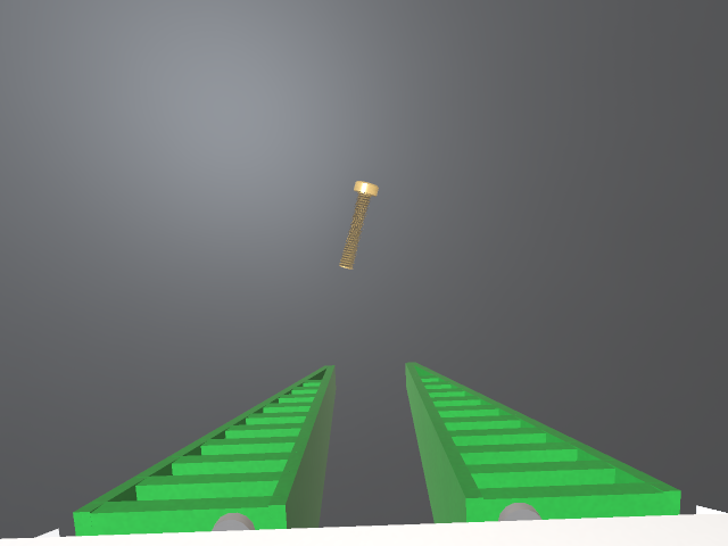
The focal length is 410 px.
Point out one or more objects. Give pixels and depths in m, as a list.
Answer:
- bolt (357, 222): 0.319 m

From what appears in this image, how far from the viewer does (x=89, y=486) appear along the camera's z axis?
359 millimetres

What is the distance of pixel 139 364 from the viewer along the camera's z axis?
0.347 meters

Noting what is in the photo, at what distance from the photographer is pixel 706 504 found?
36.0cm

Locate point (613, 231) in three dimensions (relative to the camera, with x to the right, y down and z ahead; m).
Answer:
(0.203, -0.034, 0.333)

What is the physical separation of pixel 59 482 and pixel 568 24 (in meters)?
0.568

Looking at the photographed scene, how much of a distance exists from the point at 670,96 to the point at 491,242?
178 millimetres

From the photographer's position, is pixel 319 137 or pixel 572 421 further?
pixel 572 421

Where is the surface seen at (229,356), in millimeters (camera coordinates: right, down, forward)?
(-114, 71, 346)

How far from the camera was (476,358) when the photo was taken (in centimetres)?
34.6

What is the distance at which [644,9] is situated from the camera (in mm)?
314

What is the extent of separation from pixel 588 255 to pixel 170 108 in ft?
1.169

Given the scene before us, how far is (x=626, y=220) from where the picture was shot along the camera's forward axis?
33.2cm

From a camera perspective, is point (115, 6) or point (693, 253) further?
point (693, 253)

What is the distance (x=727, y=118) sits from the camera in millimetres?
323

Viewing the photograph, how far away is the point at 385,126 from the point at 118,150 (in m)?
0.213

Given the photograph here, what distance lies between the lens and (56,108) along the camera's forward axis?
0.323m
